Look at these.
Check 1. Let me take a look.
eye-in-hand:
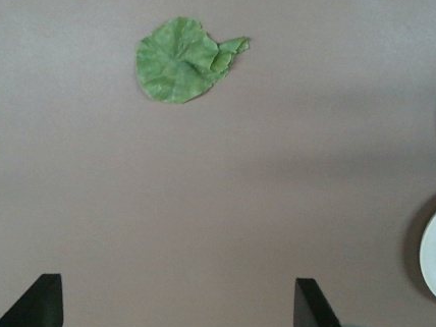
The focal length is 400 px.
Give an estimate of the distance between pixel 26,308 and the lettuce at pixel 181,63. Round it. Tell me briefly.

Straight-line distance, pixel 26,308 to the lettuce at pixel 181,63: 44 centimetres.

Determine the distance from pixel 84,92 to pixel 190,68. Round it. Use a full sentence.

A straight line from pixel 84,92 to pixel 190,68 would be 15 centimetres long.

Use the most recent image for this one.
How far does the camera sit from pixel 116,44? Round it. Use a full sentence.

Relative to the camera, pixel 116,44 sits at a depth of 52 centimetres.

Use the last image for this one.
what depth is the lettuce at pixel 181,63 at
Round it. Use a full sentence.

The lettuce at pixel 181,63 sits 52 centimetres from the camera.

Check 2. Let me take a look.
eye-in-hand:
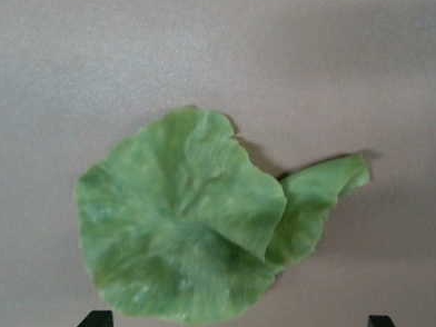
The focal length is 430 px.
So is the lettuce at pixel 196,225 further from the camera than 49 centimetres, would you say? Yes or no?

No

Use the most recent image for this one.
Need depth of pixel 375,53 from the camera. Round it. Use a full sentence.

Looking through the camera, pixel 375,53 is about 19 centimetres away.

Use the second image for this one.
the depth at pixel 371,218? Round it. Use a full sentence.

Seen from the camera, pixel 371,218 lies at a depth of 21 centimetres.

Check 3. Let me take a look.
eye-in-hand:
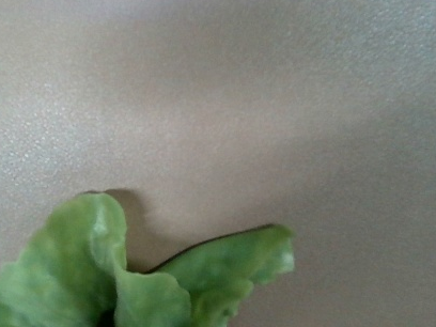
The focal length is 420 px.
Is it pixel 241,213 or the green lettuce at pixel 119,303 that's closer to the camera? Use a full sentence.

Between the green lettuce at pixel 119,303 and pixel 241,213, the nearer to the camera turns out to be the green lettuce at pixel 119,303.

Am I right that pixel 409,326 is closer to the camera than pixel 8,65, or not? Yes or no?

No

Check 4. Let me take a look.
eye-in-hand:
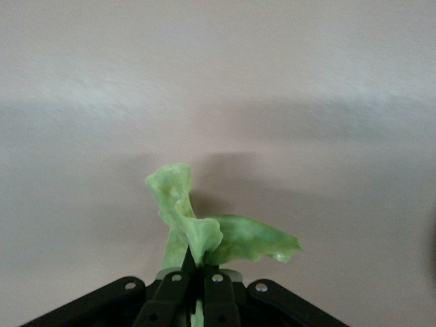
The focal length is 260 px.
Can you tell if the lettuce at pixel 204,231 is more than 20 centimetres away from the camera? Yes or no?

No

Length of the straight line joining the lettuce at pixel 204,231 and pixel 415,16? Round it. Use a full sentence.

The distance separating the lettuce at pixel 204,231 and pixel 415,16 is roughly 21 centimetres.

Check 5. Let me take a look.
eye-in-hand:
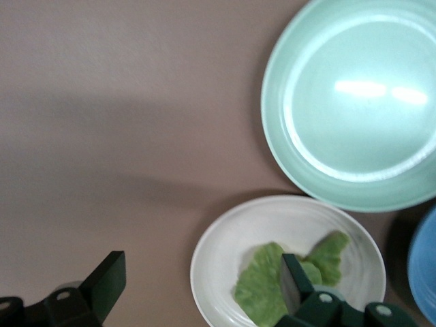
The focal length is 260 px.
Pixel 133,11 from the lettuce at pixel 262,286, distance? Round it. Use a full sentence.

The segment joining pixel 133,11 and the lettuce at pixel 262,286 has a length of 31 centimetres.

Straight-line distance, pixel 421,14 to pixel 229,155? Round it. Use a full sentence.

The distance separating pixel 421,14 and pixel 229,155 is roughly 20 centimetres.

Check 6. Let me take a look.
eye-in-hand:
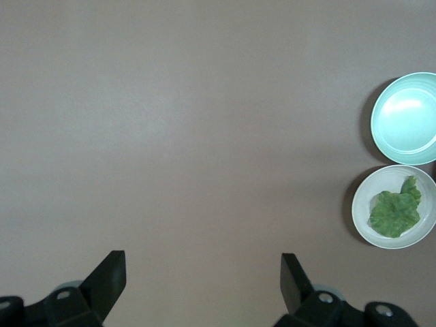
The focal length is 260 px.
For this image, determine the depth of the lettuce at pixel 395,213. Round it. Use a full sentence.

The distance between the lens and the lettuce at pixel 395,213 is 60 centimetres.

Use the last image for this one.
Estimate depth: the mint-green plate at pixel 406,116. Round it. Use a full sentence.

The depth of the mint-green plate at pixel 406,116 is 58 centimetres.

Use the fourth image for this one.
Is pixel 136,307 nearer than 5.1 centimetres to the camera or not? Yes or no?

No

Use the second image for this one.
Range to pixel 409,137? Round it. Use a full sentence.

The estimated depth of pixel 409,137 from the camera is 19 centimetres.

